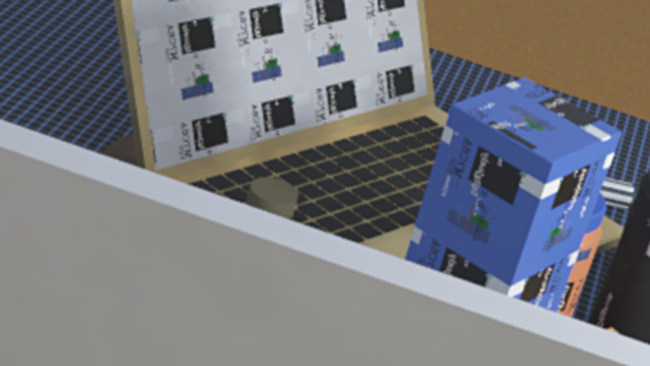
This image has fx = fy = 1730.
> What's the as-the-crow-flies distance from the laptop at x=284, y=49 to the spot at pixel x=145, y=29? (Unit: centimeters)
14 centimeters
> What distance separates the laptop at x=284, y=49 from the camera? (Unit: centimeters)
130 centimeters
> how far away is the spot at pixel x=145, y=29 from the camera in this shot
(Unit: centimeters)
120 centimeters
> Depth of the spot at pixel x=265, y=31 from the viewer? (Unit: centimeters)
129 centimeters
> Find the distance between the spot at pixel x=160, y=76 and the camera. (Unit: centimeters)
122 centimeters
